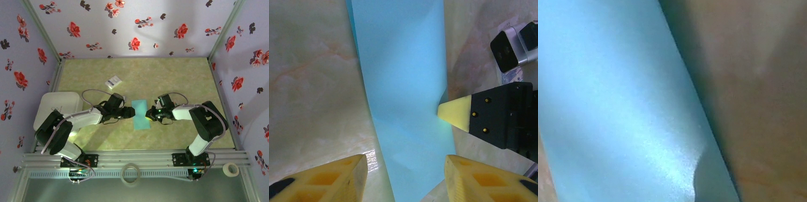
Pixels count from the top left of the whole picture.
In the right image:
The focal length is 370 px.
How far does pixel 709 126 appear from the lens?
0.075 m

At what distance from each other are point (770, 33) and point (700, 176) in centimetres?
4.0

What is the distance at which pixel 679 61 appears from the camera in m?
0.074

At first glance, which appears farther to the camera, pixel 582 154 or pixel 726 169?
pixel 582 154

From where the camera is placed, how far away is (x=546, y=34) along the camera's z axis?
0.115 m

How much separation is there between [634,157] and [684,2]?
0.171 ft

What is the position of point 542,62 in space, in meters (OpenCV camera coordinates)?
(-0.045, -0.014, 0.126)

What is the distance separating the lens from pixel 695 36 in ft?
0.228

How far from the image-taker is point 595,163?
12.6 cm

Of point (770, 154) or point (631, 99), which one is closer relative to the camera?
point (770, 154)

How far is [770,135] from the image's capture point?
0.066 metres

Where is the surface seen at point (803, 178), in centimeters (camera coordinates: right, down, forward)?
(2.3, 1.3, 6.3)

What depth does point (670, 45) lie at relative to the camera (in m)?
0.074

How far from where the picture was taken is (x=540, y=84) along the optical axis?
0.136 metres

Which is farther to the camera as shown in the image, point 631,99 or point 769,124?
point 631,99

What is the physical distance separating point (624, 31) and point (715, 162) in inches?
1.42

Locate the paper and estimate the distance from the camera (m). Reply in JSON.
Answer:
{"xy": [563, 43], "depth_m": 0.109}

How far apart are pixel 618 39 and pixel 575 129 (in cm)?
5.1
